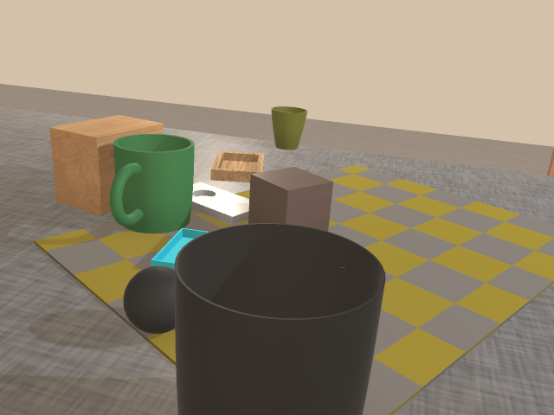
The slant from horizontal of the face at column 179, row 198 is 87 deg.
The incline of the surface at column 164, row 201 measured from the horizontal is 87 deg.
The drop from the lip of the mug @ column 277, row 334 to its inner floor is 93 mm.
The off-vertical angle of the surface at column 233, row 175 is 1 deg.
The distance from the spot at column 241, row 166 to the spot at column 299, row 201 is 258 mm.
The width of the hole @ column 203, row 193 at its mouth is 26 mm.
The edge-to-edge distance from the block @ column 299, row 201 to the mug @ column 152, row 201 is 55 mm.
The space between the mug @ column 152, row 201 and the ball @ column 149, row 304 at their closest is 102 mm.
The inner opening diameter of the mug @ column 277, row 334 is 87 mm.
